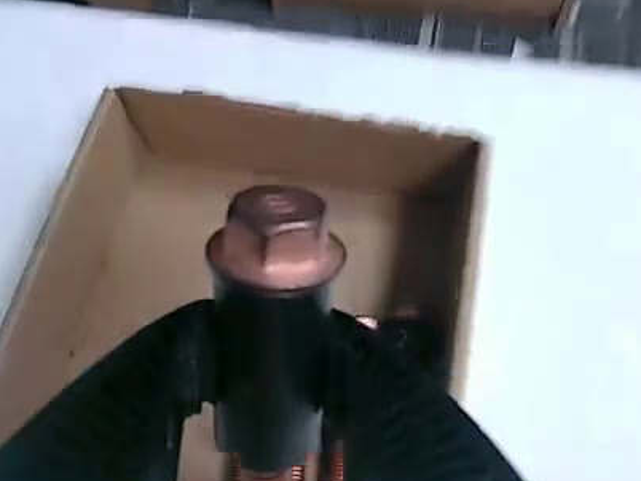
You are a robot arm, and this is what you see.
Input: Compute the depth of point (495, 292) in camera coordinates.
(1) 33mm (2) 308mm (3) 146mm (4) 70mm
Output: 2
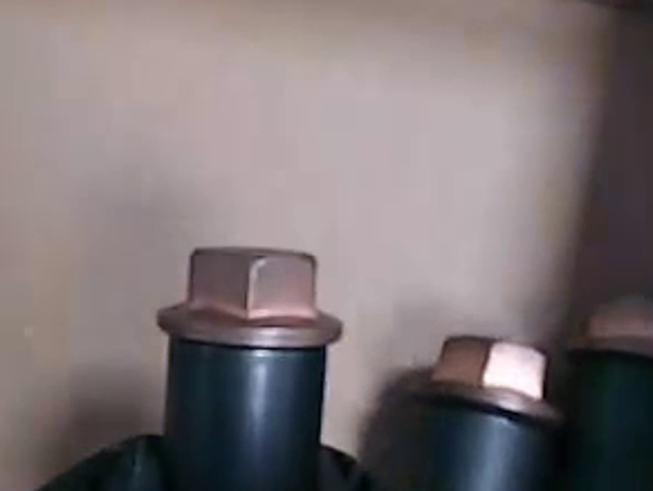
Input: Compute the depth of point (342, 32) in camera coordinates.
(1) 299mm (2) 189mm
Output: 2
